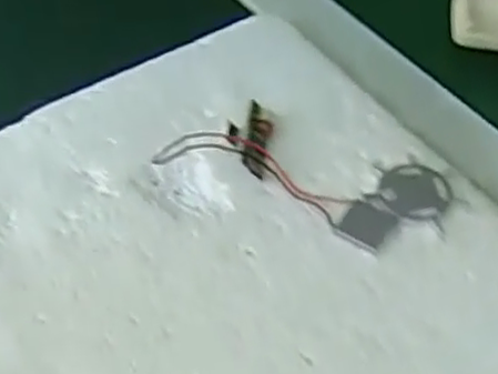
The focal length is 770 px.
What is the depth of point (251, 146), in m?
0.32
